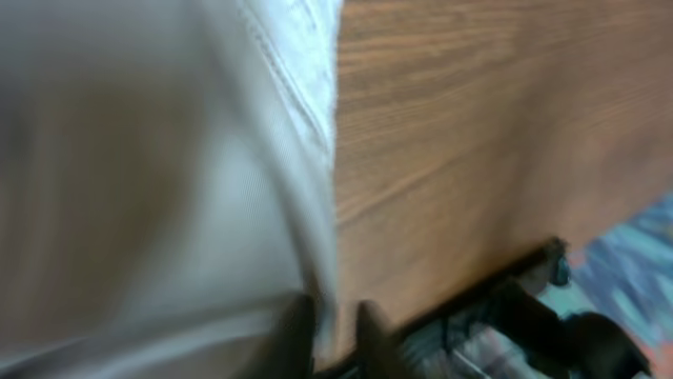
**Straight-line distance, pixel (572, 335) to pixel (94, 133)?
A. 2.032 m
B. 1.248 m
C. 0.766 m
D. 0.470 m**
D. 0.470 m

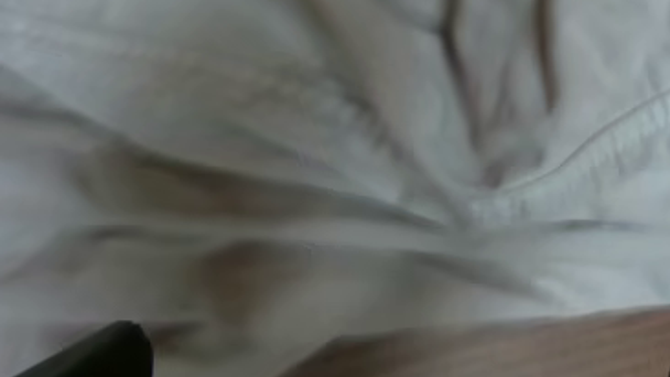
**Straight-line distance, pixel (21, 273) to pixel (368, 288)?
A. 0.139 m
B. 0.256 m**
A. 0.139 m

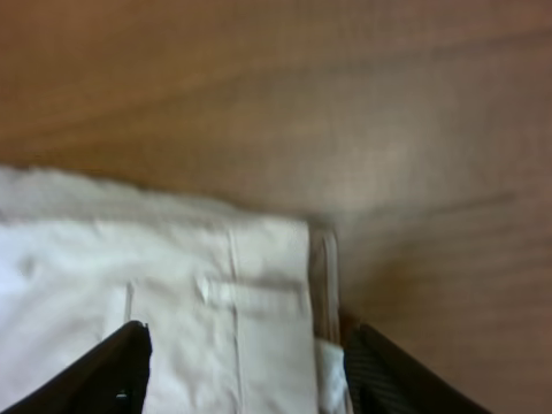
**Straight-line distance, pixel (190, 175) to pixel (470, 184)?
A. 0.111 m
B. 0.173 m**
B. 0.173 m

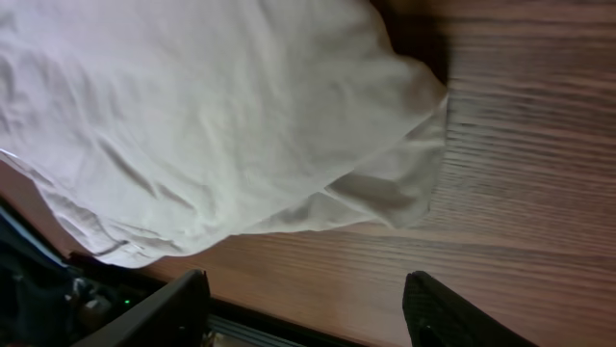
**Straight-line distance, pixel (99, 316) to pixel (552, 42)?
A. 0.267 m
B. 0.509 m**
B. 0.509 m

